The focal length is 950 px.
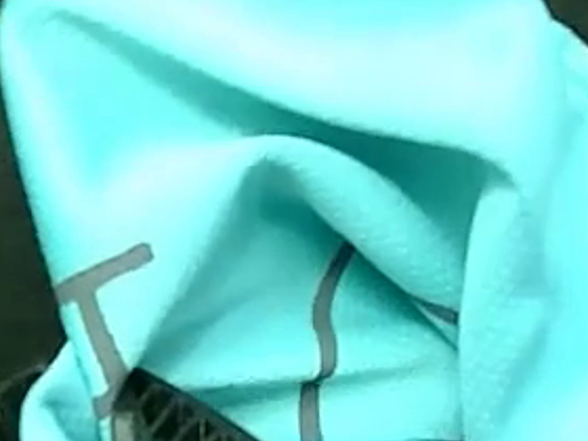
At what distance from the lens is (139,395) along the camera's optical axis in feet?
0.398

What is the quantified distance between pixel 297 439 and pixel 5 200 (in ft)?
0.195

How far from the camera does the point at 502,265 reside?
0.130 m

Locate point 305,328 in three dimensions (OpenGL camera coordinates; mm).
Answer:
(2, -15, -137)

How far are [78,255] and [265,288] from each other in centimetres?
2.9

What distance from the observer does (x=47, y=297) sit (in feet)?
0.490

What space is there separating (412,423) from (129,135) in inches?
2.29

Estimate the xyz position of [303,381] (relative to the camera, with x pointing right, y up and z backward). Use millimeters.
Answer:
(1, -23, -136)

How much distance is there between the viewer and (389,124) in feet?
0.407

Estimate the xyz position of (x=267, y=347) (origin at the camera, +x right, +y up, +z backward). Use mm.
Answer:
(-4, -18, -134)

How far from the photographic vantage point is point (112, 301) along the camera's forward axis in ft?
0.387

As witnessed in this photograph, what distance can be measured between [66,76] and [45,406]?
0.042 metres

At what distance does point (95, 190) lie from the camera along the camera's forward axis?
0.391 ft

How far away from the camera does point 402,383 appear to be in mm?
141

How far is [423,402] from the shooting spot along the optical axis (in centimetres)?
14.1

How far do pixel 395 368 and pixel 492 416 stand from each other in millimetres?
16

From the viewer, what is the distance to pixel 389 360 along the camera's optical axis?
140 millimetres
